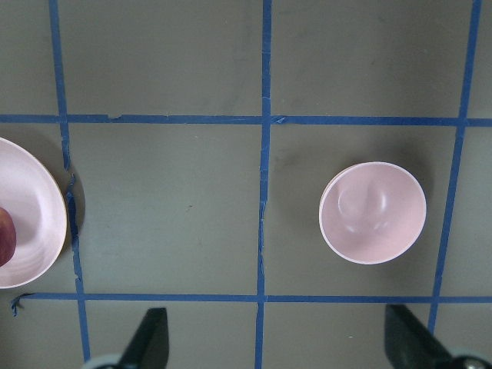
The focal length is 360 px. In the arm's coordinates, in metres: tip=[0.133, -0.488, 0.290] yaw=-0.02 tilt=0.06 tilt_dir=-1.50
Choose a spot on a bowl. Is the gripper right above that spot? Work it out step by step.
Bowl: at (372, 212)
Spot straight below the gripper: (257, 194)
Offset right in the picture: about 0.145 m
Offset up in the picture: about -0.027 m
Picture right, in the arm's axes = (cos(yaw), sin(yaw)) = (cos(-0.02), sin(-0.02)) = (1.000, -0.020)
Picture up, in the arm's axes = (-sin(yaw), cos(yaw)) = (0.020, 1.000)
Move = offset right * picture right + offset up * picture up = 0.145 * (1.000, -0.020) + (-0.027) * (0.020, 1.000) = (0.144, -0.030) m
Target = tip + move = (0.133, -0.488) + (0.144, -0.030) = (0.277, -0.518) m
Distance to move = sqrt(0.144^2 + (-0.030)^2) = 0.147 m
Lined up (within 0.02 m)? 0.147 >= 0.02, so no
